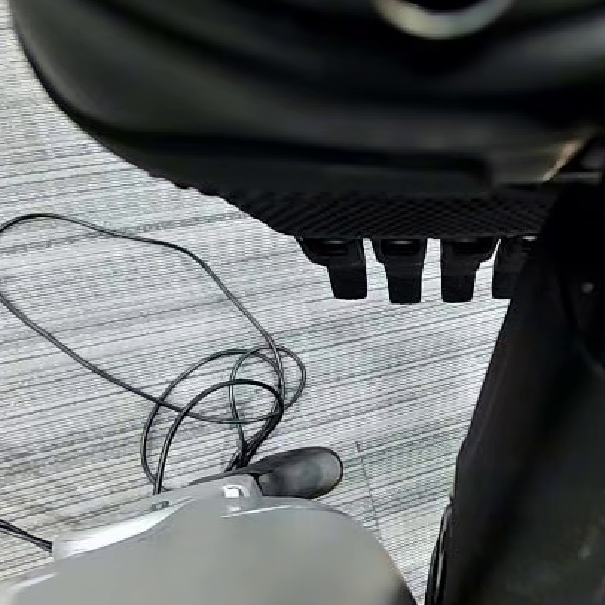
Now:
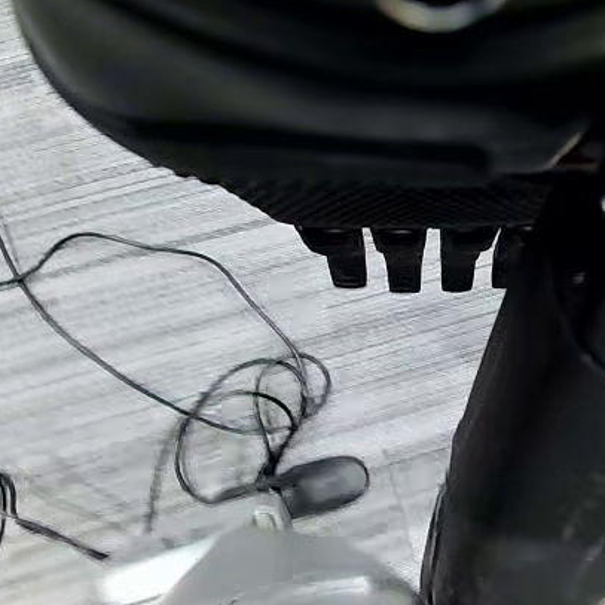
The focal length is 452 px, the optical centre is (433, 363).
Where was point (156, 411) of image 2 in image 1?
[120, 398]
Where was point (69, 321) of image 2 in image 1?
[24, 300]
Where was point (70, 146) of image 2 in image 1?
[35, 118]
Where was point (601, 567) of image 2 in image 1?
on the gripper
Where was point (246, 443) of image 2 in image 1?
[217, 434]
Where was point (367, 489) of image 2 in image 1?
[341, 480]
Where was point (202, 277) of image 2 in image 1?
[175, 264]
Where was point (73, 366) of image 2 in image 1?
[27, 348]
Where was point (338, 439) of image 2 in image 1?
[312, 431]
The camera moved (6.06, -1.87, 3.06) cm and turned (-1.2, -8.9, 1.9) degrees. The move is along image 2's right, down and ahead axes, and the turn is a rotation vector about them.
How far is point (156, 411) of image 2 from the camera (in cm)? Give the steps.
Same point in image 1: (120, 398)
Lens distortion: small
With the camera's turn undone = (120, 398) rotated by (1.2, 8.9, -1.9) degrees = (216, 394)
Disparity in x = 216 − 156 = 60 px
Pixels from centre = 216 − 433 = -217 px
Depth = (focal length × move right − pixels from centre × move ahead) / disparity = (452 × 6.06 − (-217) × 3.06) / 60 = (2739.12 − (-664.02)) / 60 = 3403.14 / 60 = 56.7 cm
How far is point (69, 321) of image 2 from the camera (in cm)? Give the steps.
Same point in image 1: (24, 300)
Lens distortion: small
With the camera's turn undone = (24, 300) rotated by (1.2, 8.9, -1.9) degrees = (134, 309)
Disparity in x = 134 − 69 = 65 px
Pixels from centre = 134 − 433 = -299 px
Depth = (focal length × move right − pixels from centre × move ahead) / disparity = (452 × 6.06 − (-299) × 3.06) / 65 = (2739.12 − (-914.94)) / 65 = 3654.06 / 65 = 56.2 cm
